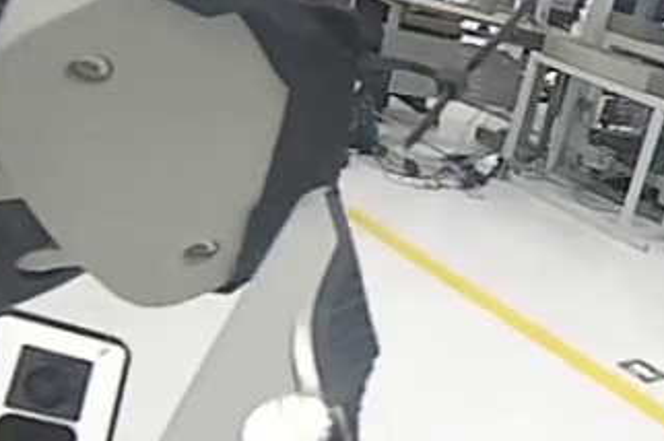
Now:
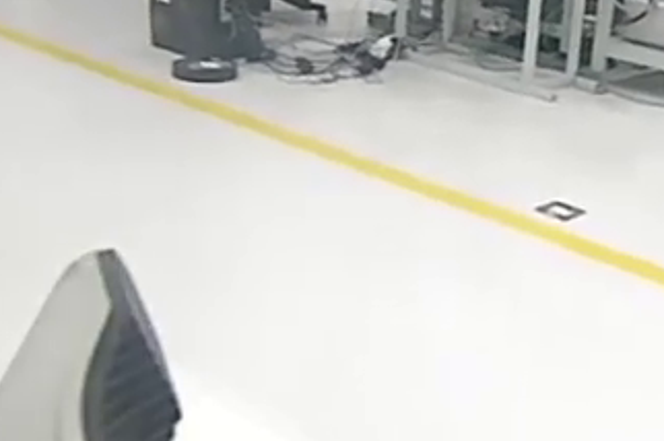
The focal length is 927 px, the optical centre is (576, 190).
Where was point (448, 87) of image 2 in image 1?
[544, 217]
